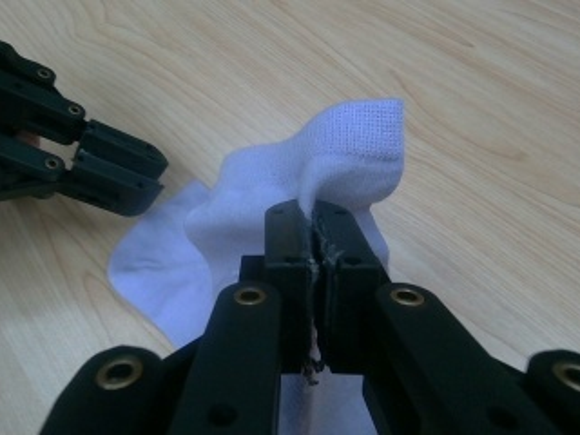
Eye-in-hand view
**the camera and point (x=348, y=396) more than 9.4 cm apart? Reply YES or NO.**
YES

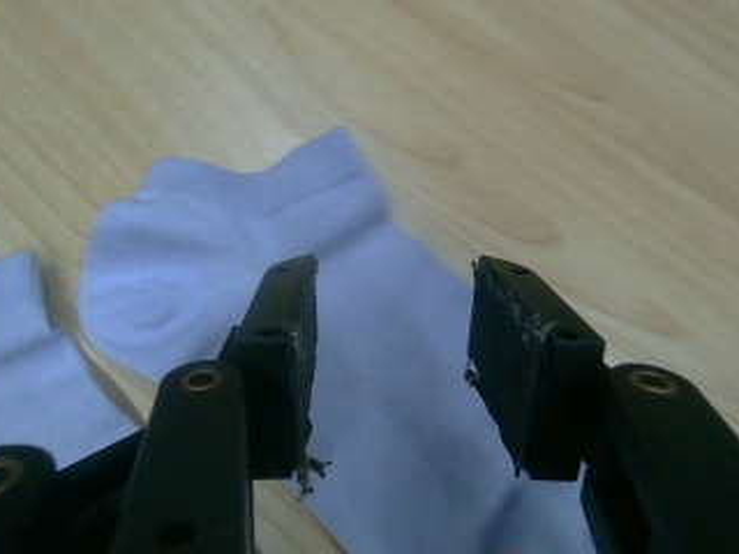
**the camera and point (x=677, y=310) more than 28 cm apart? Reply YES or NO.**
NO

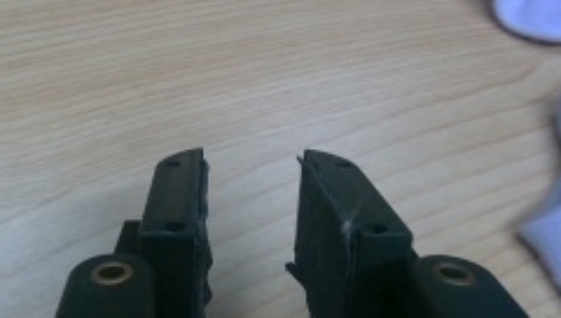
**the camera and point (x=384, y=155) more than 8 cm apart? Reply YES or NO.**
YES

